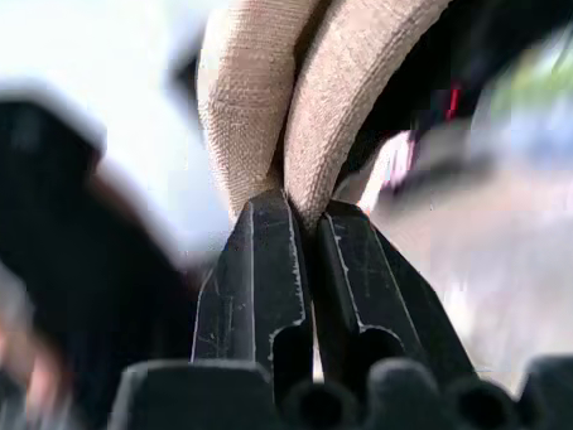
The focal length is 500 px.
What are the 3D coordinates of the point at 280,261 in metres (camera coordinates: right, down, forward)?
(-0.001, 0.007, 0.073)

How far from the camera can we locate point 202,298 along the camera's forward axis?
7.6 centimetres

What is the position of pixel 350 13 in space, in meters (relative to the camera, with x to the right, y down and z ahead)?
(0.011, -0.035, 0.085)

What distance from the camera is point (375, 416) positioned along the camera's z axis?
2.28 inches

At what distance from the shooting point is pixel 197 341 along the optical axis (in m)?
0.07

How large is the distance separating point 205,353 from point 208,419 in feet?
0.04

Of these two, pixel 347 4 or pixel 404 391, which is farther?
pixel 347 4

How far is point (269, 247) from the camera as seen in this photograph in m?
0.07

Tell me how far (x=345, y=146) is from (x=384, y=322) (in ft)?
0.10

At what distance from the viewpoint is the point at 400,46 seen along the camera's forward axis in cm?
7.7

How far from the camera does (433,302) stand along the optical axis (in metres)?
0.07

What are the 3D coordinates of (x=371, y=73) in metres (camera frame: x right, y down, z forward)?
(0.014, -0.023, 0.080)

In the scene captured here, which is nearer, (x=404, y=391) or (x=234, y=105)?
(x=404, y=391)

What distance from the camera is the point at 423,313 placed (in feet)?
0.23

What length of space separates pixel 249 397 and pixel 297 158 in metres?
0.05

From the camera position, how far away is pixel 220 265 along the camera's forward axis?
7.7 cm

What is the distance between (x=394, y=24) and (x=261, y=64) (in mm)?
29

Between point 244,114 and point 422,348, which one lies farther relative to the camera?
point 244,114

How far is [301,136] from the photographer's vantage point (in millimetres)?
94

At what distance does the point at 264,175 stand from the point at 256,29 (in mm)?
30

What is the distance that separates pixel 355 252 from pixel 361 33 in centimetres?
3.6
